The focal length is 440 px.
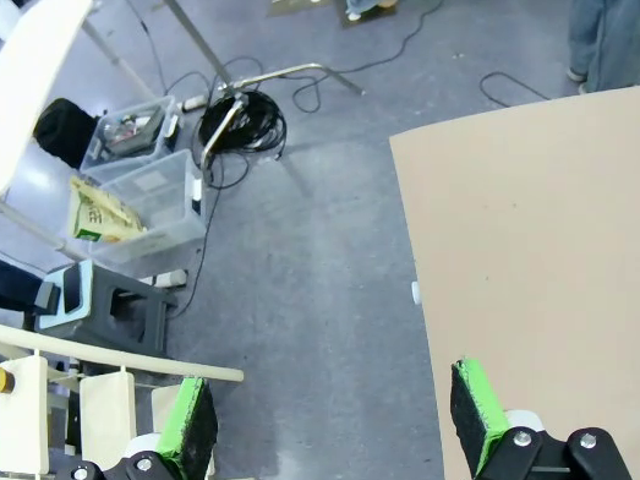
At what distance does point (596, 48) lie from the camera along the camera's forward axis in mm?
1230

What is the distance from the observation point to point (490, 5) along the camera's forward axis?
1801 millimetres

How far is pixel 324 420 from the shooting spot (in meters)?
1.299

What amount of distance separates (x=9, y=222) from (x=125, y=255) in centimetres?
128.5

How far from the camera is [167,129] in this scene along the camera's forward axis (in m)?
1.925

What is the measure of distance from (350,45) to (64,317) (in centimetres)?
166.8

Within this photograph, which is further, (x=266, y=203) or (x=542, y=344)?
(x=266, y=203)

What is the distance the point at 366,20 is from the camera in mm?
2009

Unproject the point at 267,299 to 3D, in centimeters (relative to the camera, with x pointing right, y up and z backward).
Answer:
(-18.4, -20.8, -153.9)

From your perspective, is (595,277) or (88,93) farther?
(88,93)

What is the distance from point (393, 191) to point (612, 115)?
107.5 centimetres

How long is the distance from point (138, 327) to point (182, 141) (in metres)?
0.941

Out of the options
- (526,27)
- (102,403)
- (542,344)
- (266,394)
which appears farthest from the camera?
(526,27)

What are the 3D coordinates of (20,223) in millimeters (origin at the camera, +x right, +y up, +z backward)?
(-958, 62, -1195)

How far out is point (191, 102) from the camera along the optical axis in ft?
7.001

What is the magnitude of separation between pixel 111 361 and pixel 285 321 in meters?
0.596

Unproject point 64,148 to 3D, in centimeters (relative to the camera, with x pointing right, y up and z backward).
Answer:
(-133.6, 49.1, -203.0)

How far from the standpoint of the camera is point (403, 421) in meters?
1.225

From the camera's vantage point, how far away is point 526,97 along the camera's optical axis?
5.051 ft

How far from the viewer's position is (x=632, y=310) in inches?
15.35

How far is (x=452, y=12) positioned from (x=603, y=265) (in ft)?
6.001

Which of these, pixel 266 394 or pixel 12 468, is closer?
pixel 12 468

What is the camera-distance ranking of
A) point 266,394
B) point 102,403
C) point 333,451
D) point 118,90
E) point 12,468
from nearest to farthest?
point 12,468, point 102,403, point 333,451, point 266,394, point 118,90
